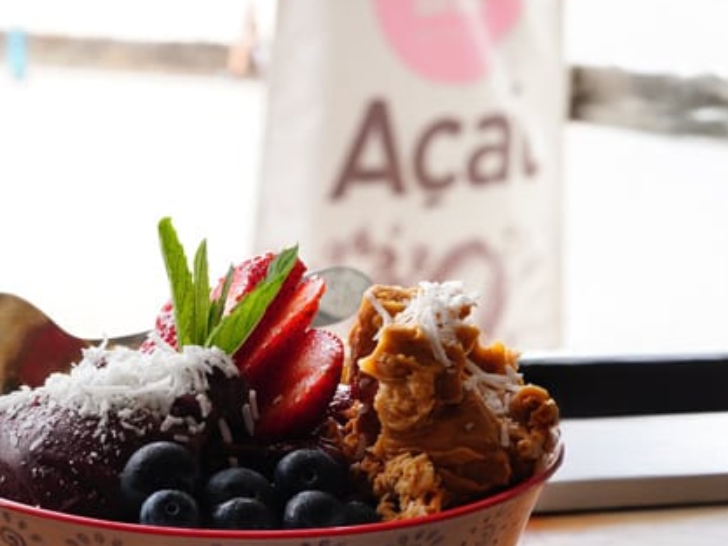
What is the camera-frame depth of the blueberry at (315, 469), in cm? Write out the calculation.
Edge pixels: (273, 472), (348, 471)
Physical span across the line of sight ≈ 2.2 cm
Span in the image = √((348 − 273)² + (472 − 471)²) = 75 px
Focal length ≈ 1490 px
Distance from the camera = focal length × physical span / span in the image = 1490 × 2.2 / 75 = 43.7 cm
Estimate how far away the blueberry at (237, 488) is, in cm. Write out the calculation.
Edge pixels: (204, 490), (276, 488)
Physical span across the line of sight ≈ 2.0 cm
Span in the image = √((276 − 204)² + (490 − 488)²) = 72 px
Distance from the camera = focal length × physical span / span in the image = 1490 × 2.0 / 72 = 41.4 cm
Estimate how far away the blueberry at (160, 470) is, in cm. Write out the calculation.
Edge pixels: (120, 484), (198, 461)
Physical span across the line of sight ≈ 2.3 cm
Span in the image = √((198 − 120)² + (484 − 461)²) = 81 px
Distance from the camera = focal length × physical span / span in the image = 1490 × 2.3 / 81 = 42.3 cm
